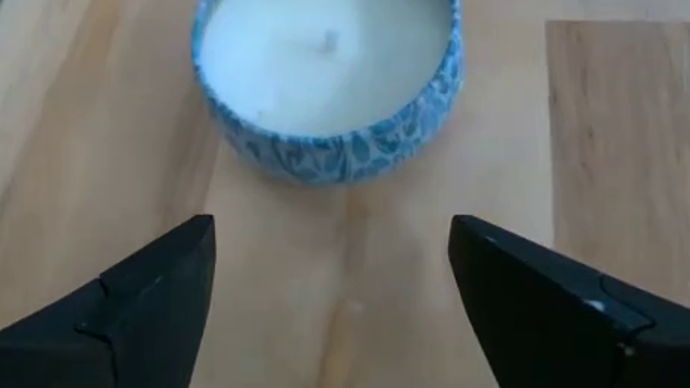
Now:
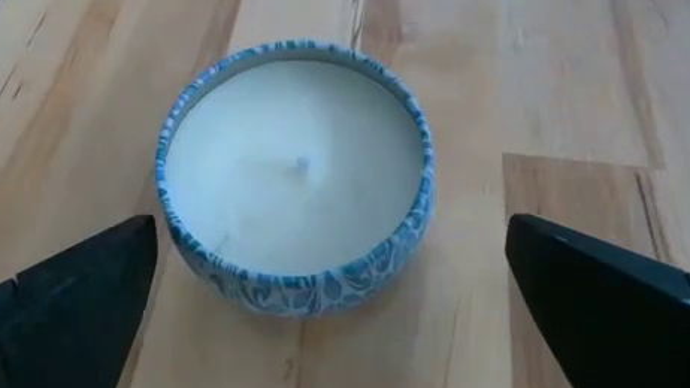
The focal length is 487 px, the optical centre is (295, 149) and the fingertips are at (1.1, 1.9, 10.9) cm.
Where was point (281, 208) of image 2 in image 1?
[313, 81]
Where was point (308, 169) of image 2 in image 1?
[337, 42]
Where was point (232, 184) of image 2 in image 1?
[265, 62]
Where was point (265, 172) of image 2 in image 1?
[296, 49]
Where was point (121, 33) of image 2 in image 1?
out of view
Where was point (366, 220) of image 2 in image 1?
[394, 86]
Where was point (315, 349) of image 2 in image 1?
[362, 218]
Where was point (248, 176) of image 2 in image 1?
[280, 54]
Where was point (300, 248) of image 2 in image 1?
[331, 116]
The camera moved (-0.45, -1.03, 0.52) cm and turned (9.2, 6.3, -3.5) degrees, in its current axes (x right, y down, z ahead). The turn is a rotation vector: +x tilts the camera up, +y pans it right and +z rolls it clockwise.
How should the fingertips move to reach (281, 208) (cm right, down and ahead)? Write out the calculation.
In image 1: (313, 81)
Lens distortion: small
With the camera's turn undone = (313, 81) rotated by (-9.2, -6.3, 3.5) degrees = (261, 159)
Parallax in y = 159 − 208 = -49 px
Pixels from centre = 159 − 149 = 10 px
Depth = (focal length × move down − pixels from centre × move ahead) / parallax = (487 × (-1.03) − 10 × 0.52) / (-49) = (-501.61 − 5.2) / (-49) = -506.81 / (-49) = 10.3 cm
Right of the camera = (x − centre x) × depth / focal length = (281 − 295) × 10.3 / 487 = -0.3 cm
Down from the camera = (y − centre y) × depth / focal length = (208 − 149) × 10.3 / 487 = 1.2 cm
Offset = (right, down, depth) − fingertips = (-0.3, 1.2, 10.3) − (1.1, 1.9, 10.9) = (-1.4, -0.7, -0.6) cm
Between the fingers? yes
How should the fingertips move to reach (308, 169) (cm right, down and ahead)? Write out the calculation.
In image 1: (337, 42)
Lens distortion: small
With the camera's turn undone = (337, 42) rotated by (-9.2, -6.3, 3.5) degrees = (287, 123)
Parallax in y = 123 − 169 = -46 px
Pixels from centre = 123 − 149 = -26 px
Depth = (focal length × move down − pixels from centre × move ahead) / parallax = (487 × (-1.03) − (-26) × 0.52) / (-46) = (-501.61 − (-13.52)) / (-46) = -488.09 / (-46) = 10.6 cm
Right of the camera = (x − centre x) × depth / focal length = (308 − 295) × 10.6 / 487 = 0.3 cm
Down from the camera = (y − centre y) × depth / focal length = (169 − 149) × 10.6 / 487 = 0.4 cm
Offset = (right, down, depth) − fingertips = (0.3, 0.4, 10.6) − (1.1, 1.9, 10.9) = (-0.8, -1.5, -0.3) cm
Between the fingers? maybe
